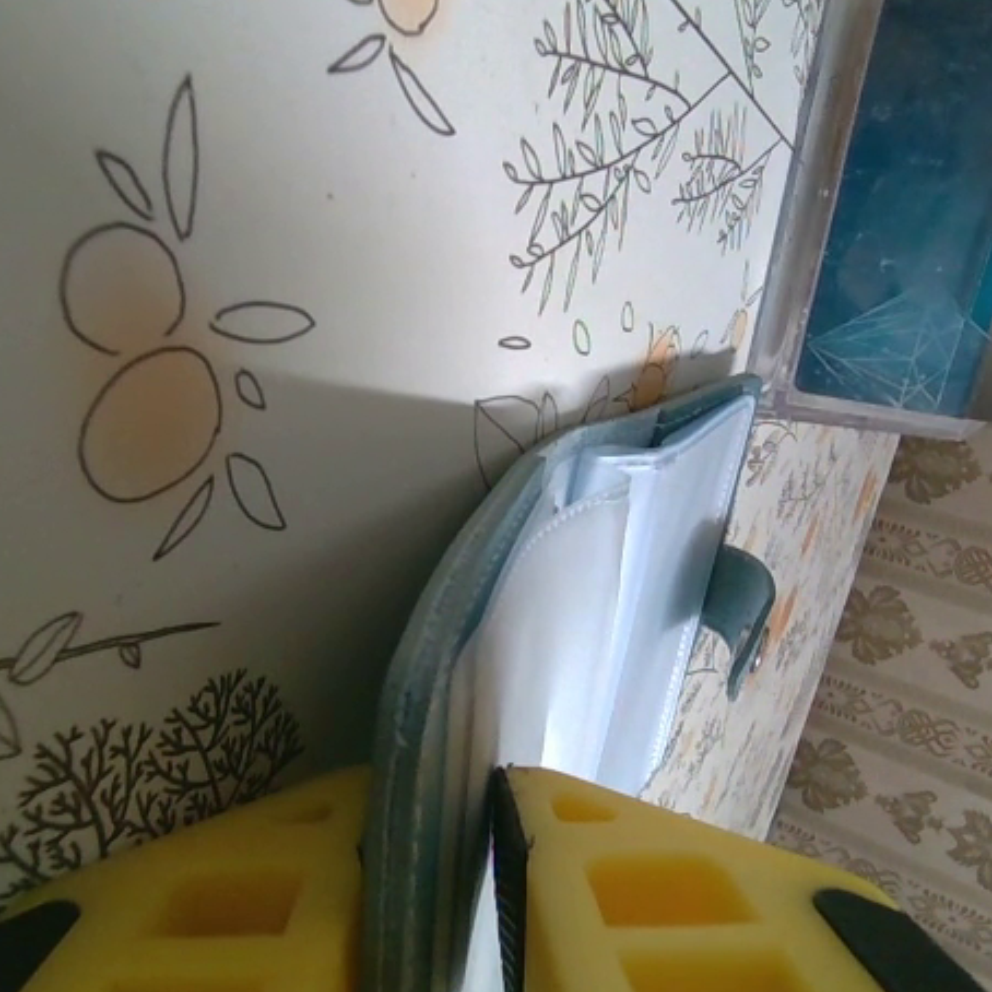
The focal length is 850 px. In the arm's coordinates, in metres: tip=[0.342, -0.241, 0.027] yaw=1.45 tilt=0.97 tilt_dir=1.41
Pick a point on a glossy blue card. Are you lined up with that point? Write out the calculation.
Glossy blue card: pixel (934, 164)
Where the gripper would land, going straight down: (445, 804)
Error right in the image ≈ 0.169 m
Error up in the image ≈ 0.049 m
Image right, in the arm's axes = (cos(yaw), sin(yaw)) = (cos(1.45), sin(1.45)) = (0.121, 0.993)
Image up, in the arm's axes = (-sin(yaw), cos(yaw)) = (-0.993, 0.121)
Move = error right × image right + error up × image up = 0.169 × (0.121, 0.993) + 0.049 × (-0.993, 0.121) = (-0.028, 0.174) m
New position = tip + move = (0.342, -0.241) + (-0.028, 0.174) = (0.314, -0.067) m
Distance to move = √((-0.028)² + 0.174²) = 0.176 m
Lined up (within 0.02 m)? 0.176 ≥ 0.02, so no
